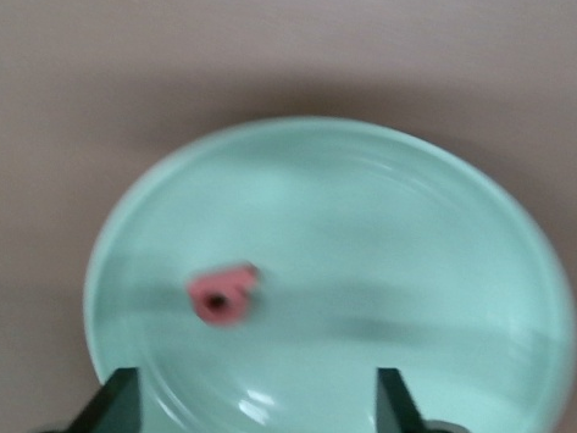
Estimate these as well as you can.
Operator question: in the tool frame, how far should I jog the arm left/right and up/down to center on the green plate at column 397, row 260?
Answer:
Right by 2.2 in; up by 1.4 in.
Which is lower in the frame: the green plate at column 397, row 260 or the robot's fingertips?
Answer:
The robot's fingertips.
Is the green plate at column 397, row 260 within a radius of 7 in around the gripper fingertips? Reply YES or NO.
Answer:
YES.
